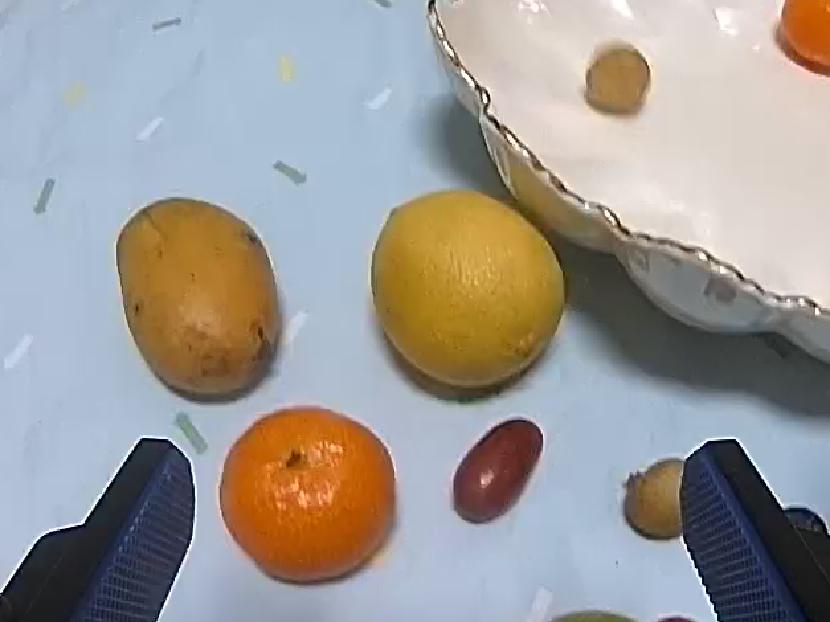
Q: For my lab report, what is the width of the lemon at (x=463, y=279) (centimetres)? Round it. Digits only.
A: 5
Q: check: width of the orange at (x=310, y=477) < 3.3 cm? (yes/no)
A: No.
